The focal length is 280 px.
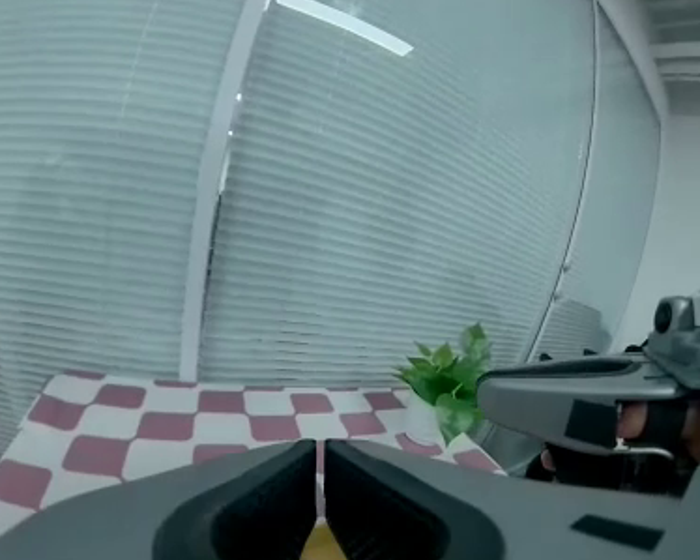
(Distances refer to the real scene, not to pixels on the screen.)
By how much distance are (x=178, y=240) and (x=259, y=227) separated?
0.468 feet

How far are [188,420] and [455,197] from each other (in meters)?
0.70

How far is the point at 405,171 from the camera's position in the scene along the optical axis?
22.52 inches

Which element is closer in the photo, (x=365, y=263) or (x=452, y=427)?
(x=452, y=427)

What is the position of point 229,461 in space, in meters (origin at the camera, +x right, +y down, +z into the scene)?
(-0.039, 0.061, 0.078)

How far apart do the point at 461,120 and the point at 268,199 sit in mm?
472

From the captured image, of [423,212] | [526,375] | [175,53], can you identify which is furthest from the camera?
[423,212]

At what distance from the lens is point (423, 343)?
0.71 meters

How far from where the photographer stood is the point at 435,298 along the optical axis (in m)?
0.69

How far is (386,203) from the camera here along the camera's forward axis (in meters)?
0.57

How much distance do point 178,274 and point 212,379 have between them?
0.22 meters

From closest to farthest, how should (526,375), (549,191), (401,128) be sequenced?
(526,375) → (401,128) → (549,191)

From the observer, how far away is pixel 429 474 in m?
0.07

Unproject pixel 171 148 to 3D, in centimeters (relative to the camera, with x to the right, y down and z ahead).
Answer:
(-28.4, -22.0, 38.8)

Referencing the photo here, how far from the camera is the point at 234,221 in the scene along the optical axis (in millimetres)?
466

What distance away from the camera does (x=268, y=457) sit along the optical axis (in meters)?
0.08

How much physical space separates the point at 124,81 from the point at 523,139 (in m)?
0.90

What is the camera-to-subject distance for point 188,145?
398mm

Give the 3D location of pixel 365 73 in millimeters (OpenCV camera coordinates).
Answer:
(38, -399, 489)

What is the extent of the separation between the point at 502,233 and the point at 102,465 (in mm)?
950

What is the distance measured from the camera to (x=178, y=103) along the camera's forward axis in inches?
14.72

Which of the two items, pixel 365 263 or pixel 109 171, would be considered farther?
pixel 365 263

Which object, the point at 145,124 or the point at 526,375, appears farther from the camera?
the point at 145,124
